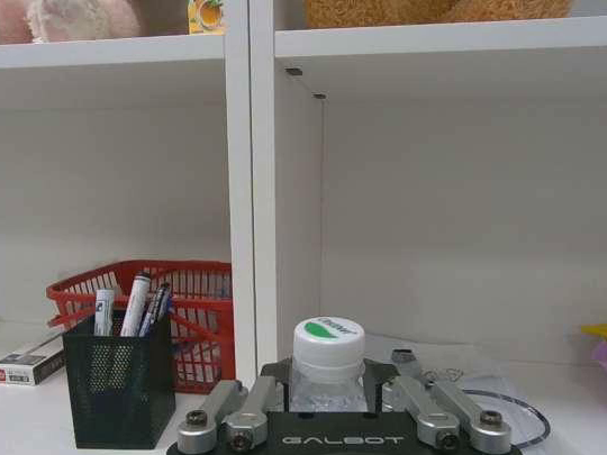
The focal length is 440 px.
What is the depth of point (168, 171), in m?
0.609
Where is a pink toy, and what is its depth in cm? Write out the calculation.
Pixel: (55, 19)
Opposite edges: (28, 21), (141, 21)
Apparent size = 141 - 28 = 113 px
True size ≈ 9.9 cm
Distance = focal length * true size / apparent size = 440 * 9.9 / 113 = 38.5 cm
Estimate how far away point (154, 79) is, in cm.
40.7
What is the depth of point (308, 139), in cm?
47.3
